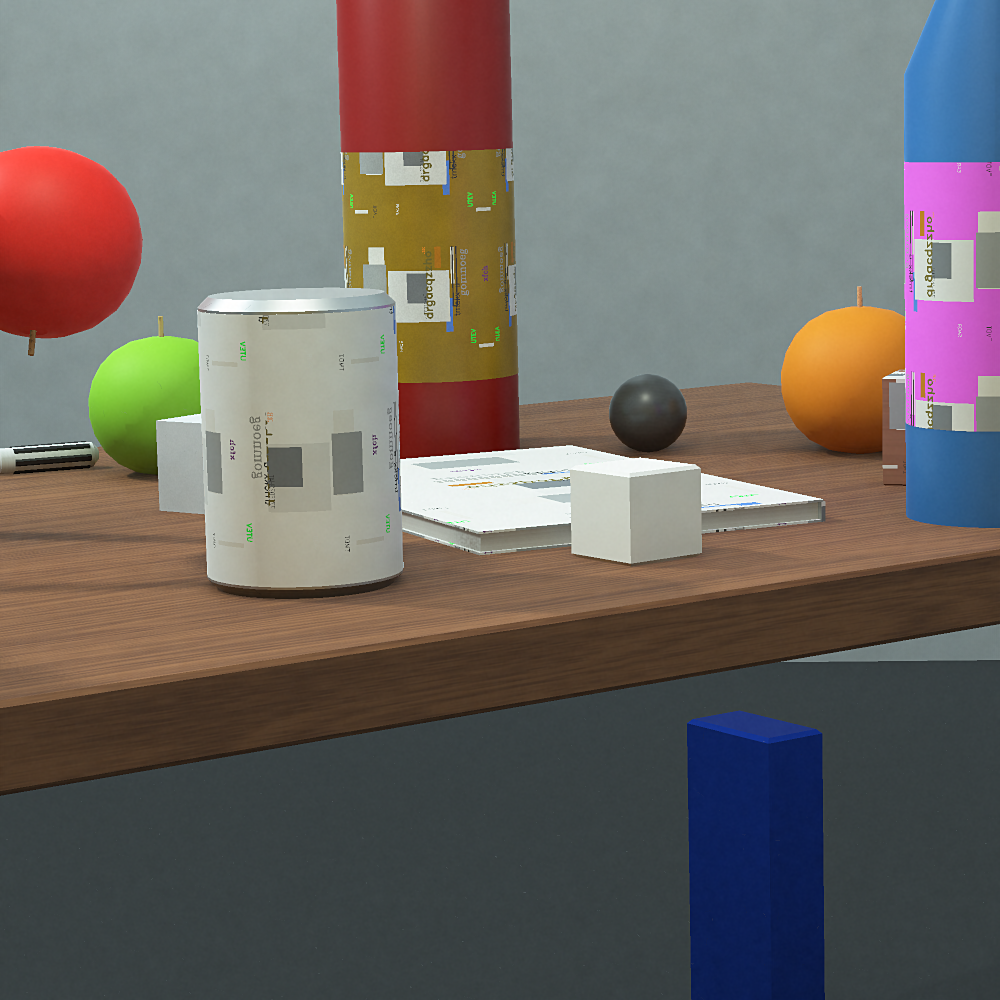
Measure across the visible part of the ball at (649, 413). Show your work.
Physical size ≈ 3.9 cm
Edge pixels: (609, 413), (686, 413)
Size in the image = 686 - 609 = 77 px
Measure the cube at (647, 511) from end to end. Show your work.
Physical size ≈ 5.1 cm
Edge pixels: (571, 513), (700, 510)
Size in the image = √((700 - 571)² + (513 - 510)²) = 129 px
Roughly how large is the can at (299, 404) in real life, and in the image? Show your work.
Physical size ≈ 11.6 cm
Edge pixels: (295, 288), (307, 598)
Size in the image = √((307 - 295)² + (598 - 288)²) = 310 px
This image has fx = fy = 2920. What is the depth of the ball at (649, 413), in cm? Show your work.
Depth = focal length × physical size / size in the image = 2920 × 3.9 / 77 = 147.9 cm
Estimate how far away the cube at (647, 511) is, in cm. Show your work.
Depth = focal length × physical size / size in the image = 2920 × 5.1 / 129 = 115.4 cm
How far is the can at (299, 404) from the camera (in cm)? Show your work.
Depth = focal length × physical size / size in the image = 2920 × 11.6 / 310 = 109.3 cm
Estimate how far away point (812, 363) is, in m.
1.433
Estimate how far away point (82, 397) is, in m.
4.701
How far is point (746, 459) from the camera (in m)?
1.450
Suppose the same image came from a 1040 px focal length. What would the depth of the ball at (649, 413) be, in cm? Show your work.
Depth = focal length × physical size / size in the image = 1040 × 3.9 / 77 = 52.7 cm
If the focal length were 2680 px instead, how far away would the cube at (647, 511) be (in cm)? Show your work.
Depth = focal length × physical size / size in the image = 2680 × 5.1 / 129 = 106.0 cm
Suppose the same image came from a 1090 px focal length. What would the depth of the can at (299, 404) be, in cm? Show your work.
Depth = focal length × physical size / size in the image = 1090 × 11.6 / 310 = 40.8 cm
